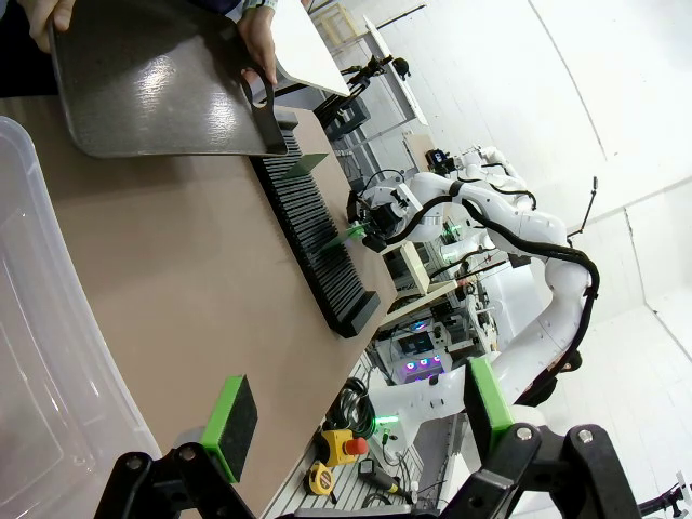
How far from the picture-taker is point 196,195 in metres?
0.55

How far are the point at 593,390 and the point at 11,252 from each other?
12.022ft

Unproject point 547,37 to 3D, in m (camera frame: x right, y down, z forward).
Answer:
(1.940, -2.191, 2.967)

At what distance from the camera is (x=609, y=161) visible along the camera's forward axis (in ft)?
10.39

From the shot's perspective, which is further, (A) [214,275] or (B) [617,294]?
(B) [617,294]

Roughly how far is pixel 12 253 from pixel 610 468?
43.9cm

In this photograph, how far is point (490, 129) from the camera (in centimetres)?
344.7

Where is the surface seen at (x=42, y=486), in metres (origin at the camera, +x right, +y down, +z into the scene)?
(-0.264, 0.192, 0.226)

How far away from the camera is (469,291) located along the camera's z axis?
104.47 inches

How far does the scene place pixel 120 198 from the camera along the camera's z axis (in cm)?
42.1

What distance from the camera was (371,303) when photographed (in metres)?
0.87

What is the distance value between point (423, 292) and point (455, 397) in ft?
4.33

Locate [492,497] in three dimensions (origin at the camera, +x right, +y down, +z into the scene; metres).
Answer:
(0.033, 0.052, 0.073)

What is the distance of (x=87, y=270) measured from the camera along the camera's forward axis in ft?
1.16

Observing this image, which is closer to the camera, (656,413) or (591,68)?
(656,413)

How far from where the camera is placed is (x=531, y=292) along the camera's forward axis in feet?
9.19

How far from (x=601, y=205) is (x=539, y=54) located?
1.61 m

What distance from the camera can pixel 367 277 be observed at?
3.220 ft

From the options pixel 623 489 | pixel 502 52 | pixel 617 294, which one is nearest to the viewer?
pixel 623 489

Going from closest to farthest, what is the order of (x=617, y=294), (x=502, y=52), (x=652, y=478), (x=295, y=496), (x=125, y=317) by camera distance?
(x=125, y=317), (x=295, y=496), (x=652, y=478), (x=502, y=52), (x=617, y=294)

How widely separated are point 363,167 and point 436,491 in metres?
3.00

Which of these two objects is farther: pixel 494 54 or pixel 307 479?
pixel 494 54

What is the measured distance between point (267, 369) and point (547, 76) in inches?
149.97
